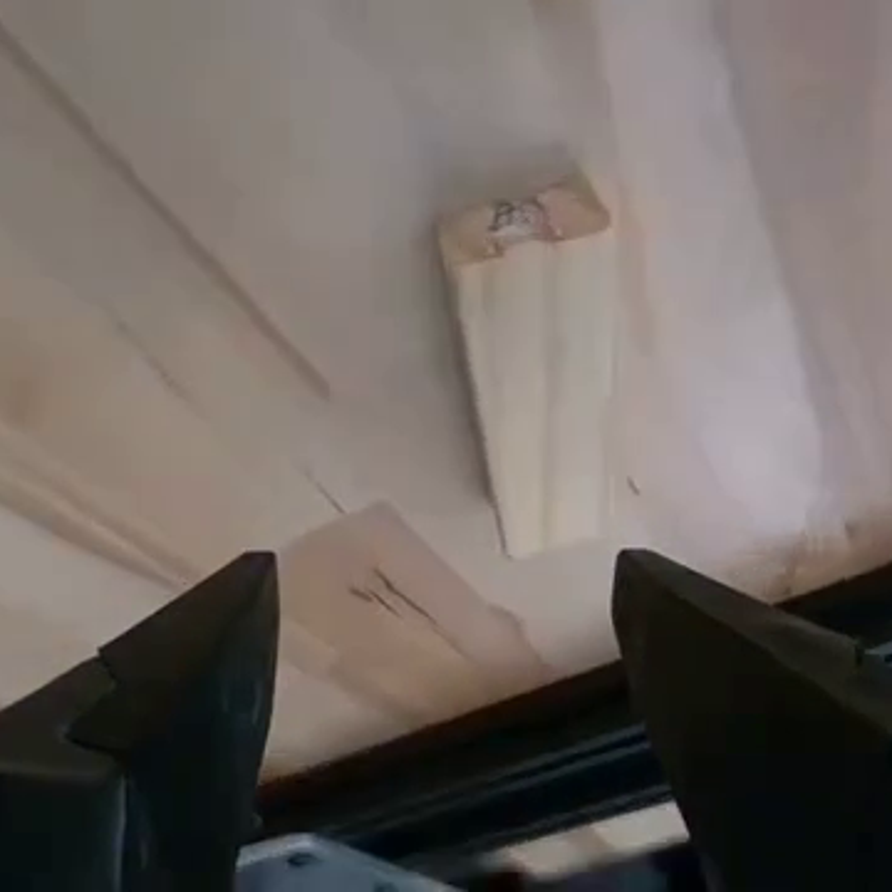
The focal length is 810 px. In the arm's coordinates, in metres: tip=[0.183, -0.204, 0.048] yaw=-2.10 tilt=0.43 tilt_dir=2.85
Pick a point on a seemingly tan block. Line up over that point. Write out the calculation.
Seemingly tan block: at (538, 367)
Going straight down, the gripper lands at: (413, 347)
Error right in the picture ~ 0.019 m
Error up in the picture ~ 0.005 m (measured parallel to the ground, though from here the point appears below the landing spot)
Picture right, in the arm's axes = (cos(yaw), sin(yaw)) = (cos(-2.10), sin(-2.10)) = (-0.505, -0.863)
Picture up, in the arm's axes = (-sin(yaw), cos(yaw)) = (0.863, -0.505)
Move = error right * picture right + error up * picture up = 0.019 * (-0.505, -0.863) + 0.005 * (0.863, -0.505) = (-0.005, -0.019) m
Goal = tip + move = (0.183, -0.204) + (-0.005, -0.019) = (0.178, -0.223) m
Length of the move = sqrt((-0.005)**2 + (-0.019)**2) = 0.01965 m
Already lined up (within 0.02 m)? 0.01965 < 0.02, so yes
